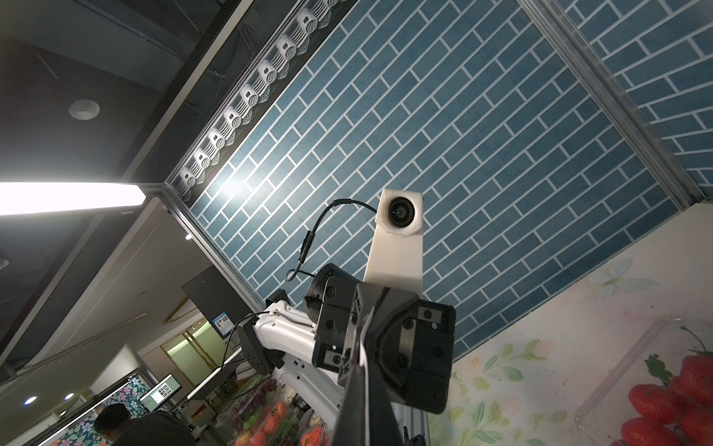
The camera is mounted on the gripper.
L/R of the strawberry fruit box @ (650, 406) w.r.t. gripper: right
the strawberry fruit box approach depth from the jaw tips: 114 millimetres
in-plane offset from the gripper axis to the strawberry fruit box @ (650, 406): right 335 millimetres / down 210 millimetres
